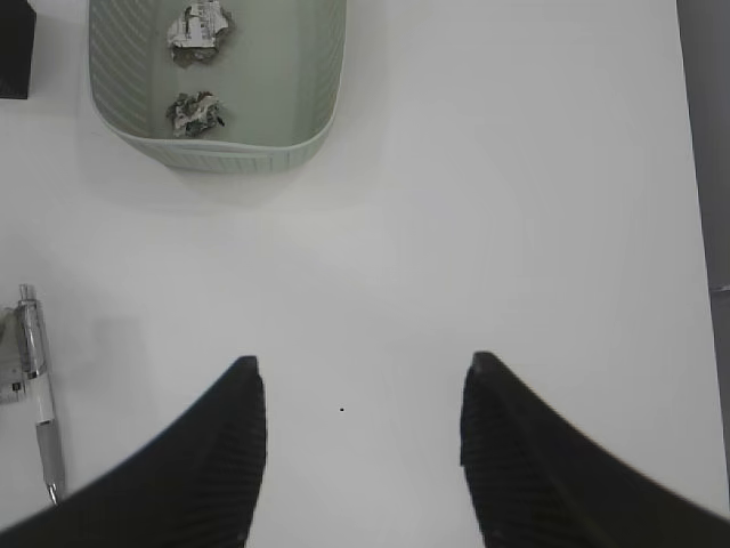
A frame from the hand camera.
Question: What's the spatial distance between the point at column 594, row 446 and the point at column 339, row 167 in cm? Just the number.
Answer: 37.5

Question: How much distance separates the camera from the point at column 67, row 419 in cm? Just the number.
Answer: 39.0

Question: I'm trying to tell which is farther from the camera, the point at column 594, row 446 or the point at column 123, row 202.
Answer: point at column 123, row 202

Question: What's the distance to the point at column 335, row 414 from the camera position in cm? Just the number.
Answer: 41.1

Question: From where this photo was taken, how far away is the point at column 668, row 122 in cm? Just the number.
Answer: 47.8

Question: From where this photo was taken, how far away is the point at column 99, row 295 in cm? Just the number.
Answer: 40.5

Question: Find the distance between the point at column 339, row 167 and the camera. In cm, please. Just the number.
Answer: 44.0

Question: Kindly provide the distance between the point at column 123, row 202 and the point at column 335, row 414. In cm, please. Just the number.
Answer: 22.2

